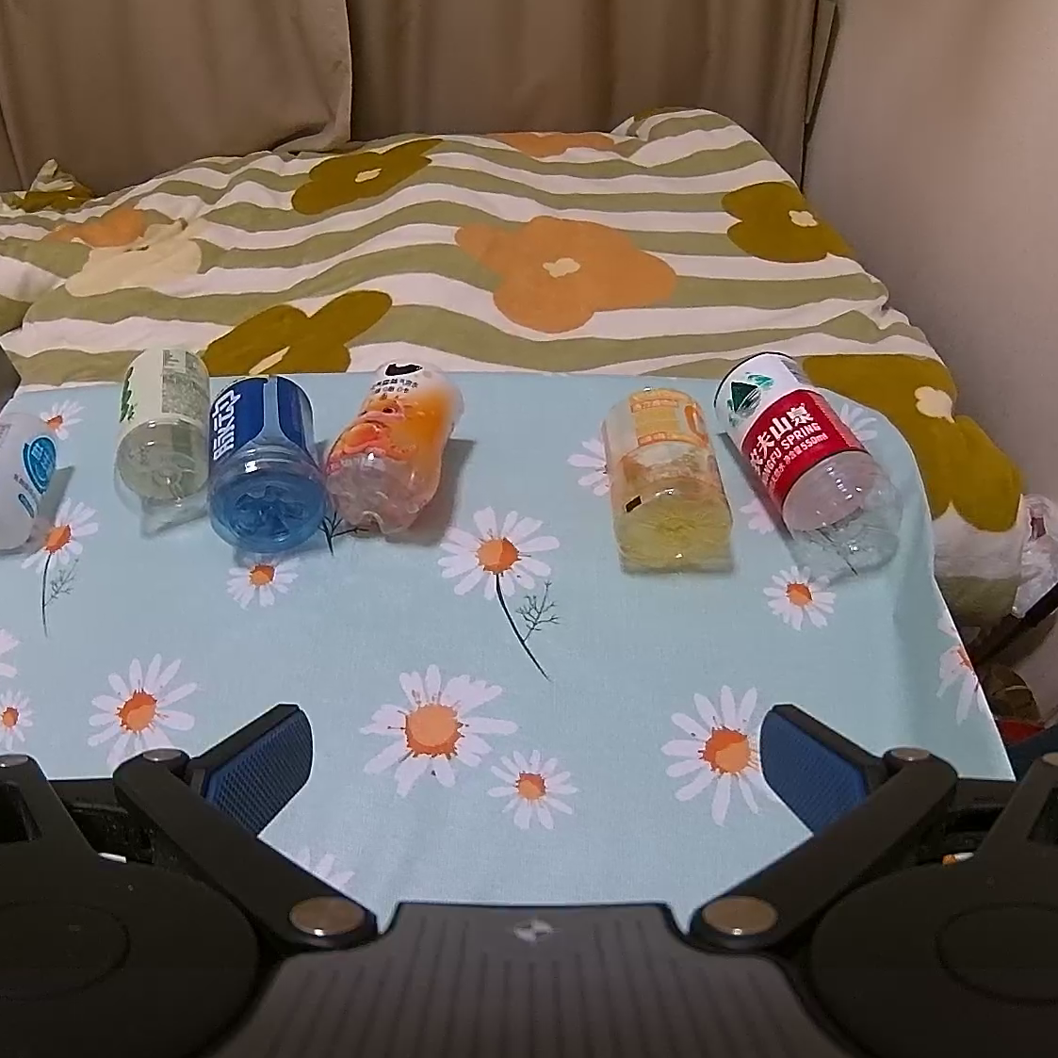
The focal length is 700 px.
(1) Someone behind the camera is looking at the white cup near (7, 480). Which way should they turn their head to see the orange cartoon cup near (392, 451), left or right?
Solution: right
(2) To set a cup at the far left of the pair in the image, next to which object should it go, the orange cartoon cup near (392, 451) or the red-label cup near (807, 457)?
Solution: the orange cartoon cup
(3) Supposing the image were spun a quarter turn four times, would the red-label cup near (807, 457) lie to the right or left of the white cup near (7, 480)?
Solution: right
